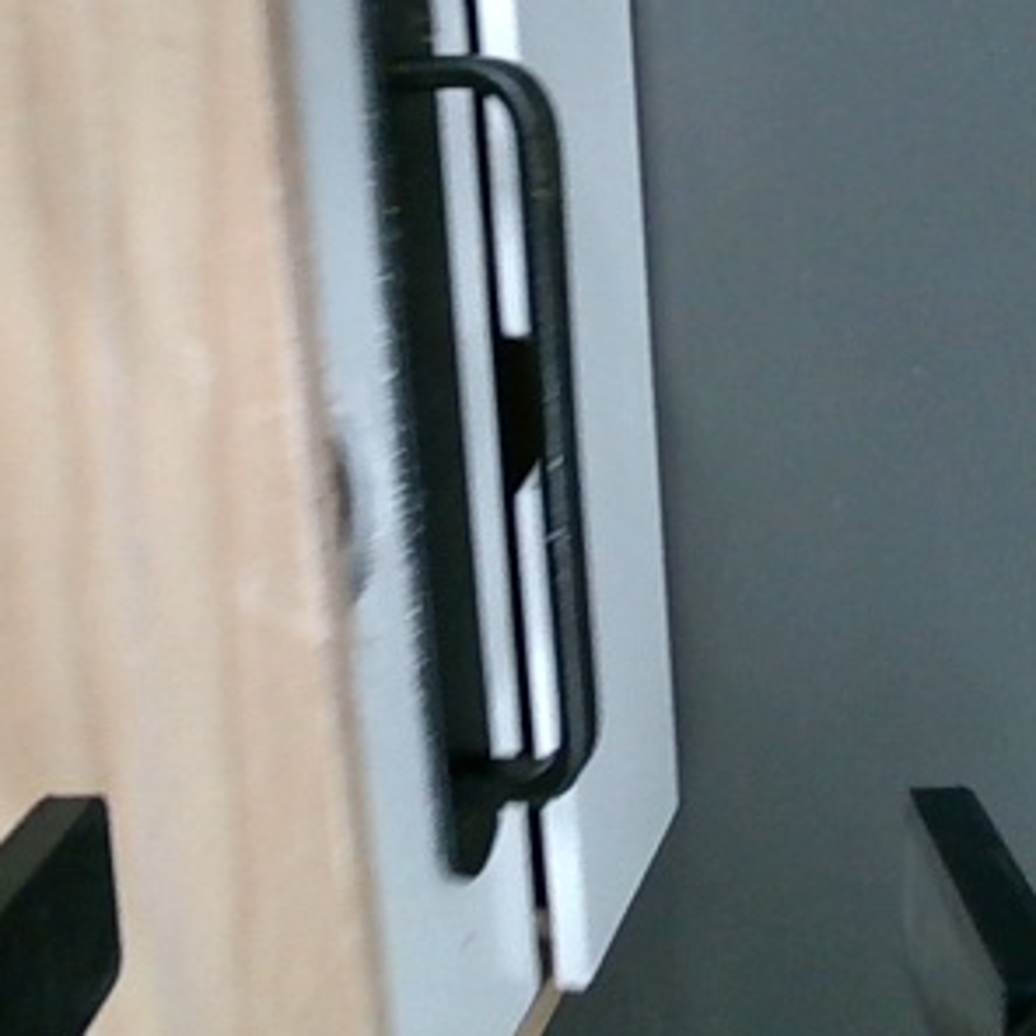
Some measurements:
From the lens, the handle is about 32 cm away.
In real life, the handle is about 17 cm long.
The handle is approximately 4 cm in width.
